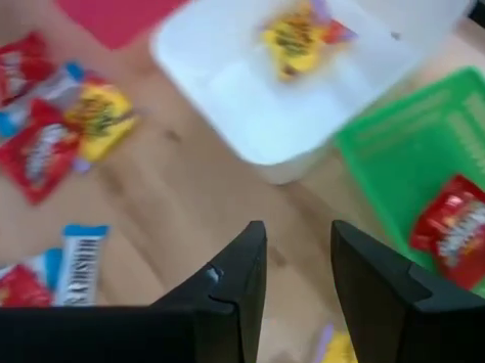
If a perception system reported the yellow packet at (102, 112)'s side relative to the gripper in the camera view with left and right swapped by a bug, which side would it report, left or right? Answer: Right.
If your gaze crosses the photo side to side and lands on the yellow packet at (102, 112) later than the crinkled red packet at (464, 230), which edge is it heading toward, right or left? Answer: Left.
